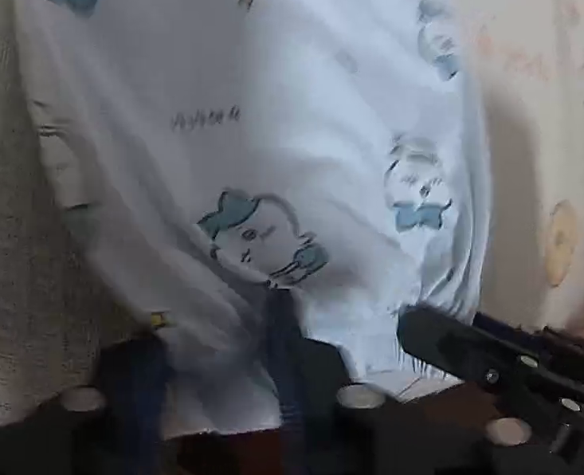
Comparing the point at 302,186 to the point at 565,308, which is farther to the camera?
the point at 565,308

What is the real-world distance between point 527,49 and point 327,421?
318 millimetres

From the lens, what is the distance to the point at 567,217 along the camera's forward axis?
13.25 inches

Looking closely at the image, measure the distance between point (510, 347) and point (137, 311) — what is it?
0.12m

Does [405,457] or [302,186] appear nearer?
[405,457]

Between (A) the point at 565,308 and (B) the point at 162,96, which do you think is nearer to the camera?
(B) the point at 162,96

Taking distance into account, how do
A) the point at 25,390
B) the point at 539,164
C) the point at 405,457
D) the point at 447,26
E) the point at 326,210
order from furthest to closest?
the point at 539,164, the point at 447,26, the point at 326,210, the point at 25,390, the point at 405,457

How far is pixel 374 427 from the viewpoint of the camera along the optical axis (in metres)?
0.08

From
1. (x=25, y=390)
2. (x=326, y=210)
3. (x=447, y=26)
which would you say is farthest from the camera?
(x=447, y=26)

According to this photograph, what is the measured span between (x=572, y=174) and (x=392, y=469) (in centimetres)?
35.8

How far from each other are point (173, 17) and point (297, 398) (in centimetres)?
10.6

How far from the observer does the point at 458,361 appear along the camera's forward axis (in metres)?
0.17

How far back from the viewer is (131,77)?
0.12 meters

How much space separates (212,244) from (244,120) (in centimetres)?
3.6

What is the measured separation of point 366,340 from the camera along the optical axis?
0.17 m

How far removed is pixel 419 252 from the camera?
181 millimetres

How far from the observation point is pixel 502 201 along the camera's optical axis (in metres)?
0.26

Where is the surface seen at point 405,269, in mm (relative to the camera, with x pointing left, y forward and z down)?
(-42, 176, 12)

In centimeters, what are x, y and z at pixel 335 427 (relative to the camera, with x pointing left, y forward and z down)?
(-0.9, 8.5, 3.4)

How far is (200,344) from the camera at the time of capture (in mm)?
131

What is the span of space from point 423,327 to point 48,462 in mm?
138

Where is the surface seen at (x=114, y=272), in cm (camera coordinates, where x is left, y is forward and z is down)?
(4.6, 12.1, 1.0)

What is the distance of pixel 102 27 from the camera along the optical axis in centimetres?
11.6
